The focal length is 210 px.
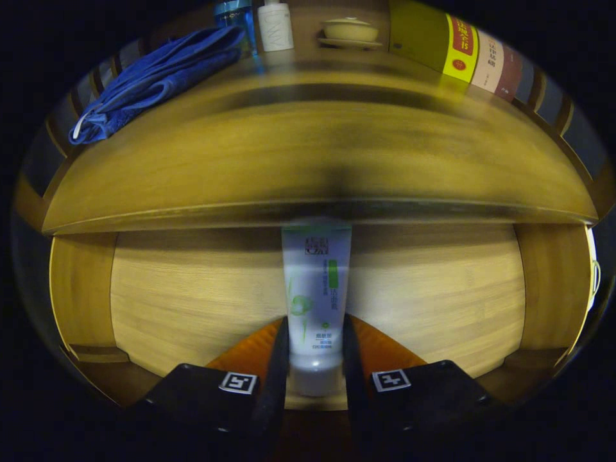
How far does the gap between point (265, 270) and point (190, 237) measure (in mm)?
85

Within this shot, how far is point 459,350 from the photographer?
130 mm

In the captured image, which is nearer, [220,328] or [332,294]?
[332,294]

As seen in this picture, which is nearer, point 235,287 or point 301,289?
point 301,289

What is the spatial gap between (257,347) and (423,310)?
0.14 m

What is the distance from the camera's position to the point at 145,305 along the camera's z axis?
17.0 centimetres

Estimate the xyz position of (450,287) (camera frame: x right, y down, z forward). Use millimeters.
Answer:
(127, 56, 151)

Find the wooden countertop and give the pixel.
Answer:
[310, 147]

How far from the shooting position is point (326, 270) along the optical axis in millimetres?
117

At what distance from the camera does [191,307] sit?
0.543ft

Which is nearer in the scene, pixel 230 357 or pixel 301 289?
pixel 230 357

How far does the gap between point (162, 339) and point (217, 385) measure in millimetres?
177

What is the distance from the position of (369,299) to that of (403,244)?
6.1 cm

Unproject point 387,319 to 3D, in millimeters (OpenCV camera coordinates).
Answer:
(66, 84, 152)

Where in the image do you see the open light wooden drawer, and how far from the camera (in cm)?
[188,296], 16.8 cm

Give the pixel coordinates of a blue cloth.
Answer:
(156, 77)

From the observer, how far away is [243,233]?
0.574 feet

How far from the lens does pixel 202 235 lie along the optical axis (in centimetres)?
17.8

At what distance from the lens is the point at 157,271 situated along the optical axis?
0.18 m

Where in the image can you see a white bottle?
(274, 25)

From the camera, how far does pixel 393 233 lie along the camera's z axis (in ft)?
0.55
